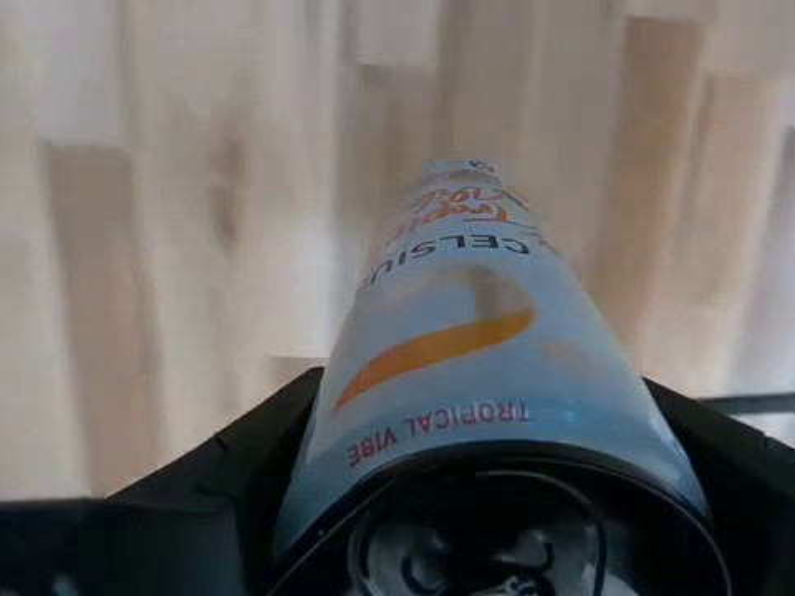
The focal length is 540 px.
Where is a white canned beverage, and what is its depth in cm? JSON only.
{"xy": [479, 365], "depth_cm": 7.2}
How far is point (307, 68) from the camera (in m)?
0.24
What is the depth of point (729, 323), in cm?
29.8
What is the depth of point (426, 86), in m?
0.25
